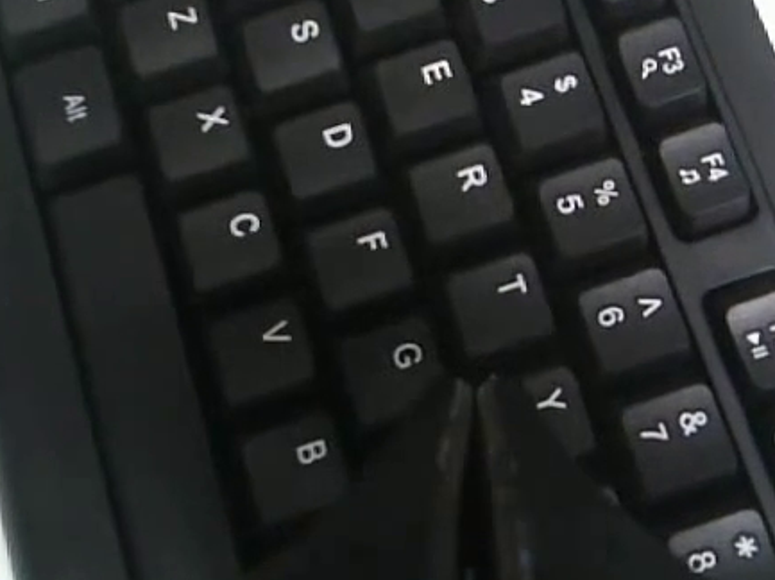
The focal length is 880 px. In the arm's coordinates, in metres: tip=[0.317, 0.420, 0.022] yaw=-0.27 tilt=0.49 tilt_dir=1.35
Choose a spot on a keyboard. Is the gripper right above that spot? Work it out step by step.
Keyboard: at (314, 133)
Spot straight below the gripper: (473, 476)
Offset right in the picture ≈ -0.026 m
Offset up in the picture ≈ 0.053 m
Picture right, in the arm's axes = (cos(yaw), sin(yaw)) = (cos(-0.27), sin(-0.27)) = (0.964, -0.267)
Picture up, in the arm's axes = (-sin(yaw), cos(yaw)) = (0.267, 0.964)
Move = offset right × picture right + offset up × picture up = -0.026 × (0.964, -0.267) + 0.053 × (0.267, 0.964) = (-0.011, 0.058) m
New position = tip + move = (0.317, 0.420) + (-0.011, 0.058) = (0.306, 0.478) m
Length of the move = √((-0.011)² + 0.058²) = 0.059 m
Lined up (within 0.02 m)? 0.059 ≥ 0.02, so no
